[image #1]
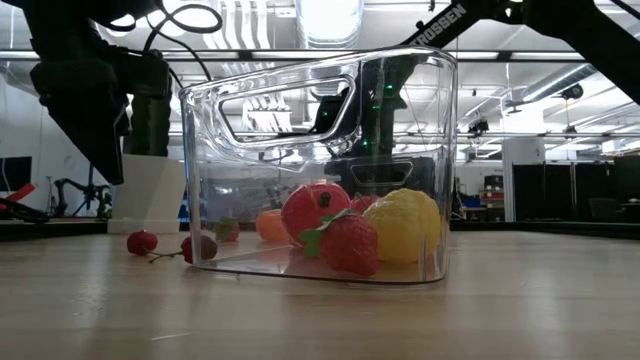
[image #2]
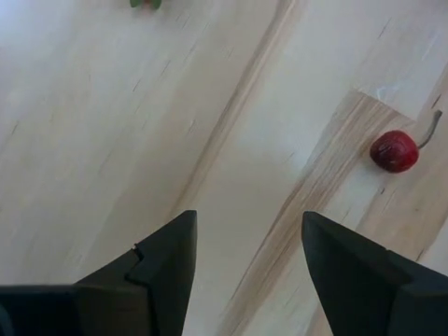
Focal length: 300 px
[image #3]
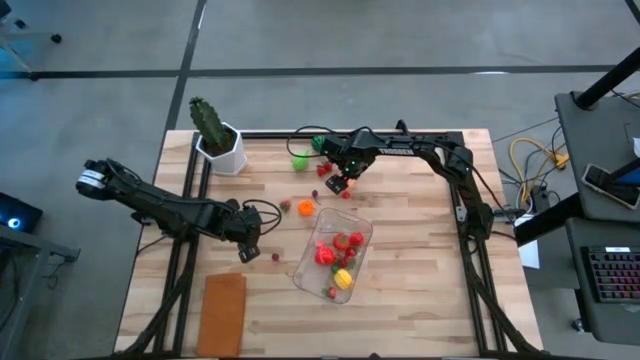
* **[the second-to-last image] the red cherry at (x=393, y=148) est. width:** 22 mm
